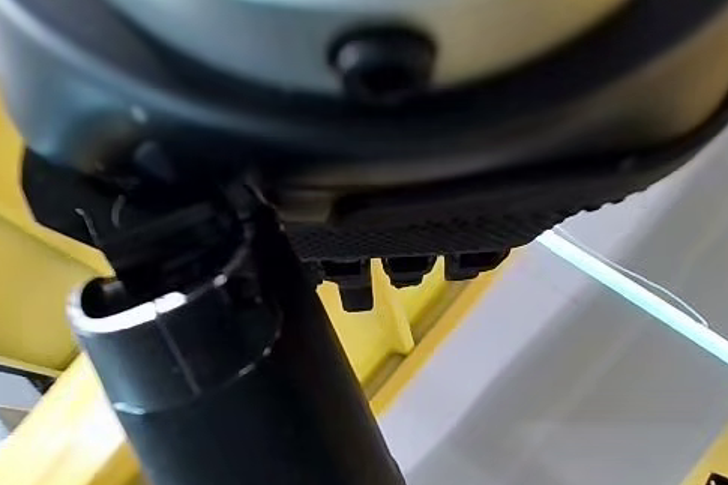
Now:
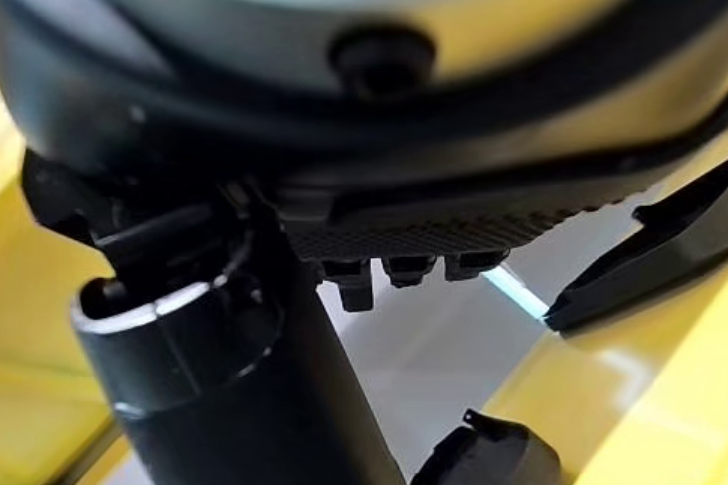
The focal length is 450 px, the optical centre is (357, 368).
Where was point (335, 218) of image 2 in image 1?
on the gripper
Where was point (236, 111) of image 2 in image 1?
on the gripper
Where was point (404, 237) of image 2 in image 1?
on the gripper
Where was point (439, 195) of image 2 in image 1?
on the gripper
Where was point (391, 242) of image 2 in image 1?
on the gripper
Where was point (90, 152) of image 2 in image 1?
on the gripper
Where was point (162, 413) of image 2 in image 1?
on the gripper
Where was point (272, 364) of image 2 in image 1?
on the gripper
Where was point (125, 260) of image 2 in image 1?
on the gripper
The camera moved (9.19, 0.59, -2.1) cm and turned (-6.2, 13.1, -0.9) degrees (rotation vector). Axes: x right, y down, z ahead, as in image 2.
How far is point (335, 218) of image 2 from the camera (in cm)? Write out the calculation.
In image 1: it moves with the camera, so can't triangulate
Estimated depth ≈ 6.2 cm
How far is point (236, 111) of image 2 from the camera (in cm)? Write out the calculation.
In image 1: it moves with the camera, so can't triangulate
Estimated depth ≈ 4.8 cm
